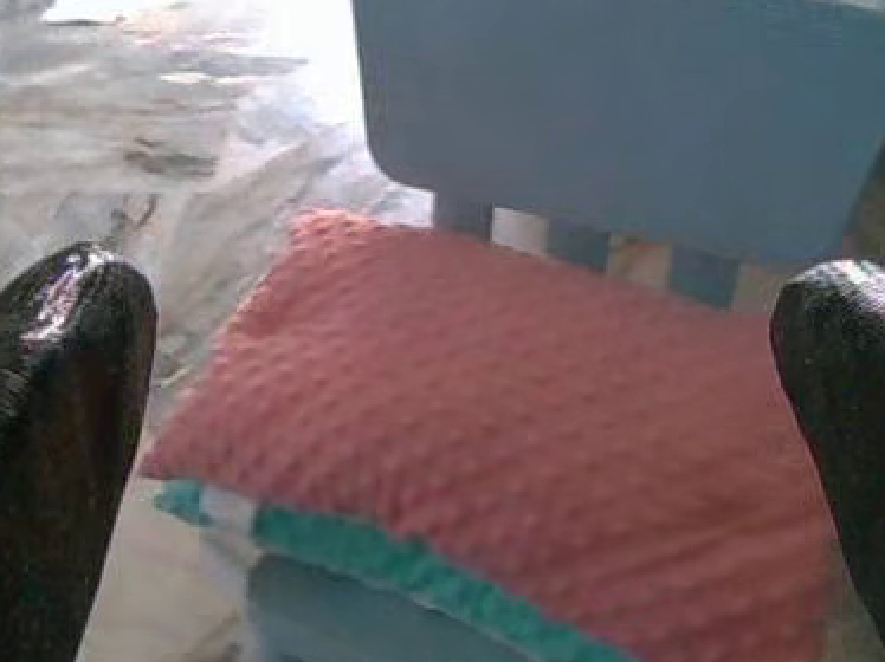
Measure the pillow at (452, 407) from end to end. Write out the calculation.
Physical size ≈ 41.2 cm
Endpoints: (238, 308), (824, 581)
Size in the image = √((824 − 238)² + (581 − 308)²) = 646 px
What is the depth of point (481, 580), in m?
0.599
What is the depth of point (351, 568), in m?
0.640
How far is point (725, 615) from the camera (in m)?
0.504
